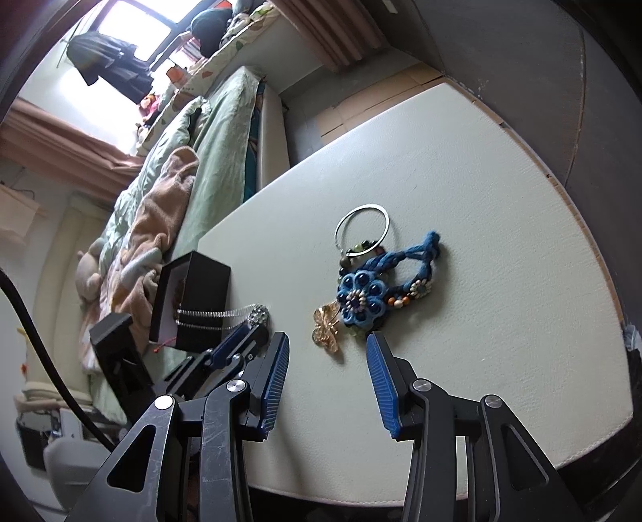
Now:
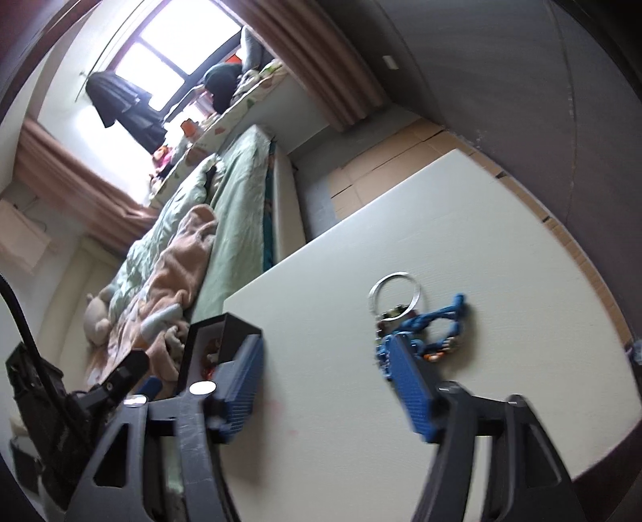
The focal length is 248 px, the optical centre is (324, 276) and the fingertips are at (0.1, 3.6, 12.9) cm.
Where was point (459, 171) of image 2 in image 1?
[444, 103]
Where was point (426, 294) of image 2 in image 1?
[397, 229]
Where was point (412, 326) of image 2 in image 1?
[377, 266]
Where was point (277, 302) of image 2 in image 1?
[245, 239]
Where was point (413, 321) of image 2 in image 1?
[379, 260]
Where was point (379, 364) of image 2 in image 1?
[339, 307]
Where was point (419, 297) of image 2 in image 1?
[389, 232]
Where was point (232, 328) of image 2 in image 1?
[197, 267]
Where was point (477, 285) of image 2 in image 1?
[454, 223]
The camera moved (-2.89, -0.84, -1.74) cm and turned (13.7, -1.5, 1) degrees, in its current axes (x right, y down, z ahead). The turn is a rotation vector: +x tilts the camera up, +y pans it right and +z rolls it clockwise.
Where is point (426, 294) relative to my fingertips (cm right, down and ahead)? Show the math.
Same point in image 1: (397, 229)
Lens distortion: too large to triangulate
Depth by eye ≈ 20.5 cm
Right of the camera ≈ 8.9 cm
Down from the camera ≈ 1.6 cm
Offset = (right, down, depth) − fingertips = (8.9, 1.6, 20.5) − (0.1, 3.6, 12.9) = (8.8, -2.0, 7.6) cm
Is that point where the fingertips would close? no
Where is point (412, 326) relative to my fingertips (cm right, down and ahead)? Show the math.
Same point in image 1: (377, 266)
Lens distortion: too large to triangulate
Depth by eye ≈ 18.7 cm
Right of the camera ≈ 7.0 cm
Down from the camera ≈ 4.0 cm
Offset = (right, down, depth) − fingertips = (7.0, 4.0, 18.7) − (0.1, 3.6, 12.9) = (6.9, 0.4, 5.8) cm
Is that point where the fingertips would close? no
